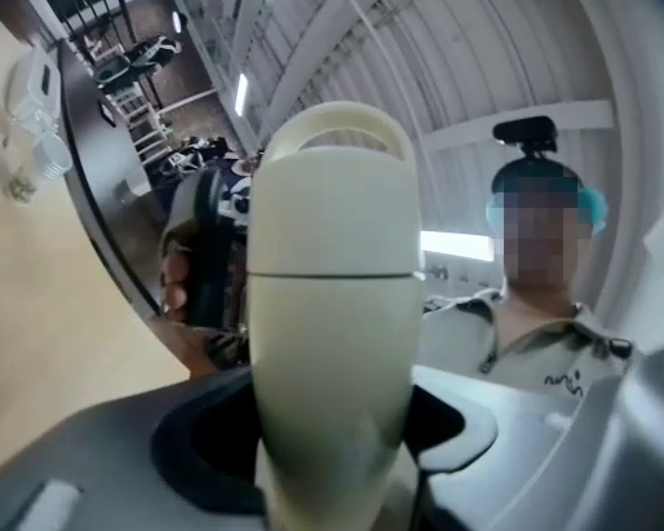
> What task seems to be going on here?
Someone seems to be using a gripper to pick up or move a drink container.
> Which is the far one, the spot at (336, 197) or point (197, 114)? Tell me briefly.
point (197, 114)
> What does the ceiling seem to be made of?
It seems to be made of ridged metal sheeting.
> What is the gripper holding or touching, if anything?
A cream-coloured bottle
> Quick one: depth of point (151, 337)? Report lengths in centimetres. A rough figure will do. Tell me briefly.
It's roughly 33cm from the lens.
> Work out how far the cup at (330, 377) is from the camera's viewpoint. Report lengths in centimetres. A rough figure will do. Tell me briefly.
I'd say 5cm.
